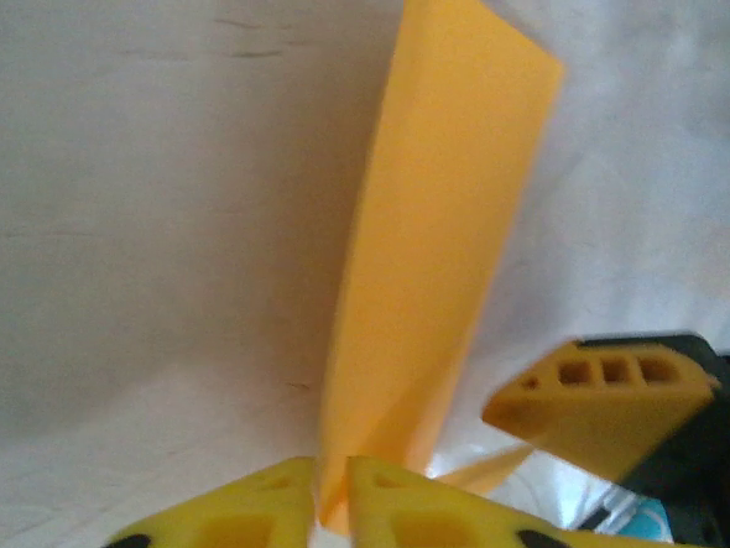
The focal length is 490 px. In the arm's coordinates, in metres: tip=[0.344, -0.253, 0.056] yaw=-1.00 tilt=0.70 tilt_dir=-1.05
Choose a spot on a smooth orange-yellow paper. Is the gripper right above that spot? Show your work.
Smooth orange-yellow paper: at (473, 87)
Where the gripper would land: (238, 396)
Gap right in the picture: about 0.071 m
Gap up in the picture: about 0.065 m
Picture right, in the arm's axes = (cos(yaw), sin(yaw)) = (cos(-1.00), sin(-1.00)) = (0.540, -0.841)
Picture up, in the arm's axes = (-sin(yaw), cos(yaw)) = (0.841, 0.540)
Move = gap right * picture right + gap up * picture up = 0.071 * (0.540, -0.841) + 0.065 * (0.841, 0.540) = (0.093, -0.025) m
Goal = tip + move = (0.344, -0.253) + (0.093, -0.025) = (0.437, -0.278) m
Length of the move = sqrt(0.093^2 + (-0.025)^2) = 0.096 m
Lined up (within 0.02 m)? 0.096 >= 0.02, so no
